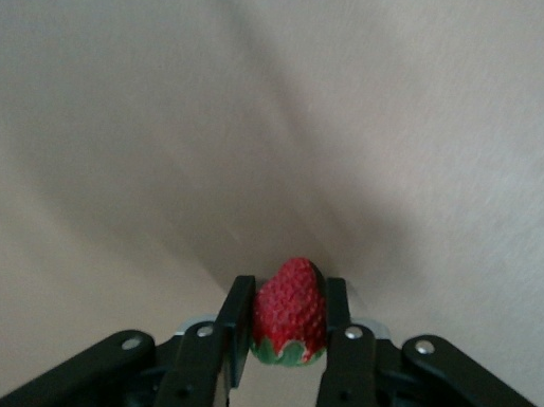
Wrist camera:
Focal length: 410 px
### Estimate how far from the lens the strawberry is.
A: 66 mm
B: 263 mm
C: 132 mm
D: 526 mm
C

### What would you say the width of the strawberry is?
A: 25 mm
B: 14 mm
A

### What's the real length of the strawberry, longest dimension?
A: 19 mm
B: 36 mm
B

